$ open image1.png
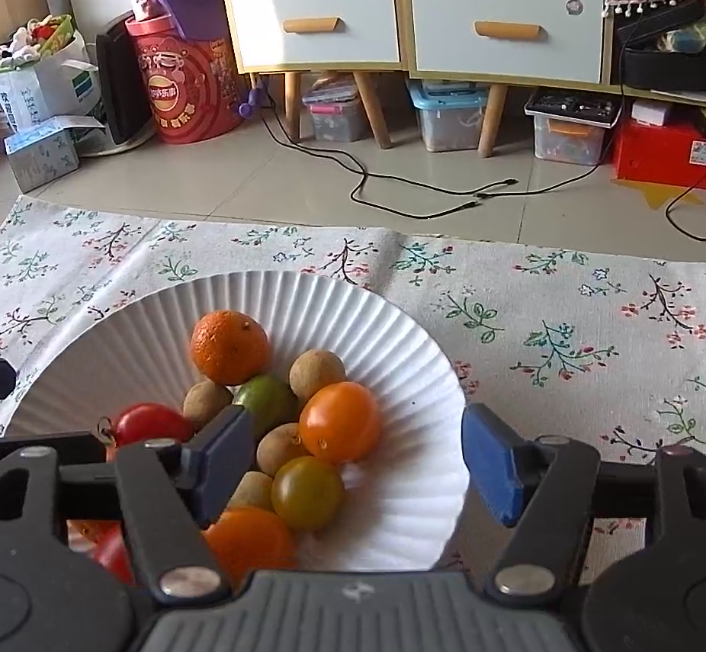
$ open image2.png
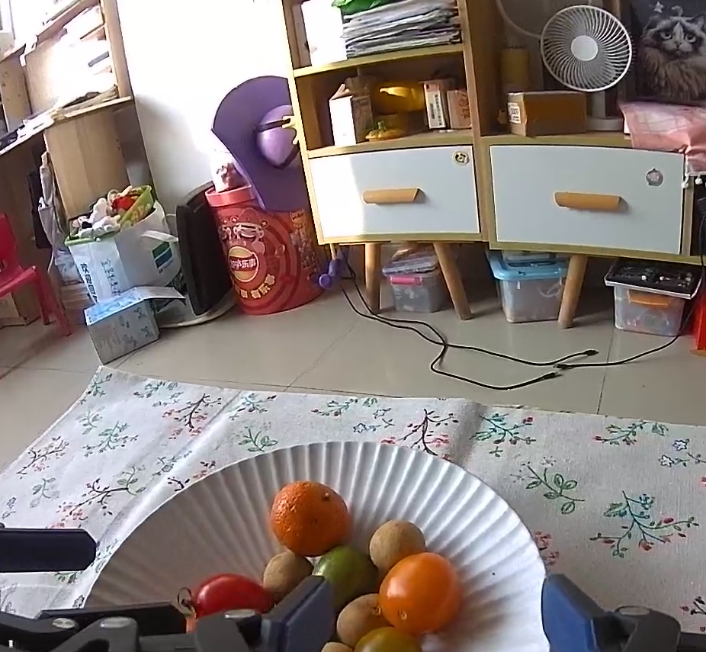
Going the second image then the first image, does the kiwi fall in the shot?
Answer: no
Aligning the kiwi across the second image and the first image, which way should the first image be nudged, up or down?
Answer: down
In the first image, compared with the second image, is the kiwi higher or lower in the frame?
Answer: higher
